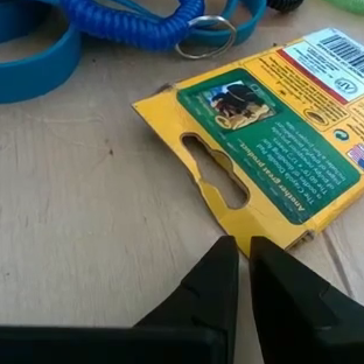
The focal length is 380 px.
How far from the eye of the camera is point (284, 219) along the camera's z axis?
4.25 inches

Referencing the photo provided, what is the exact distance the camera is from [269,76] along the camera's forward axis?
14.3 cm

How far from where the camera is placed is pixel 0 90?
0.137 metres

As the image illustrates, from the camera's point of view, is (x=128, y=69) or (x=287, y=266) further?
(x=128, y=69)

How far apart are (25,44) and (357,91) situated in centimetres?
13.7

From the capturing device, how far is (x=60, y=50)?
0.140 metres

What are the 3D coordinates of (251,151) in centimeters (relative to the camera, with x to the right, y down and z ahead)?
(2.3, -1.0, 12.2)

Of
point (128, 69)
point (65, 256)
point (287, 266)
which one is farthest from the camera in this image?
point (128, 69)

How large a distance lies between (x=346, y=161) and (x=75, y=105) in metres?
0.099

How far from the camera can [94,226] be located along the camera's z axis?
0.380 feet

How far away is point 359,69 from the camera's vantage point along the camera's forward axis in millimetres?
153

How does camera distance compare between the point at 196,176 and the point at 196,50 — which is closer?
the point at 196,176

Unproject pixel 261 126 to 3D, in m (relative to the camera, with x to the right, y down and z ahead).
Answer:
(0.027, -0.019, 0.128)

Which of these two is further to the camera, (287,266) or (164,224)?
(164,224)

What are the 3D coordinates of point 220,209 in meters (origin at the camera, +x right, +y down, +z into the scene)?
(0.012, 0.008, 0.116)

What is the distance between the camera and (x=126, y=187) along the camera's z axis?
12.5cm

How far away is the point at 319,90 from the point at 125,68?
80 millimetres

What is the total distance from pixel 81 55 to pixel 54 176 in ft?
0.210

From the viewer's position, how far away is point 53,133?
13.6 cm

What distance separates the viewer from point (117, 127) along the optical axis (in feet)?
0.462

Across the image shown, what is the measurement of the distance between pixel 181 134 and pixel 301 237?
0.164 feet

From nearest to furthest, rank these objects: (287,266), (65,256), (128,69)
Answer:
(287,266) → (65,256) → (128,69)

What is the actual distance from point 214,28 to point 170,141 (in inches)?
2.53
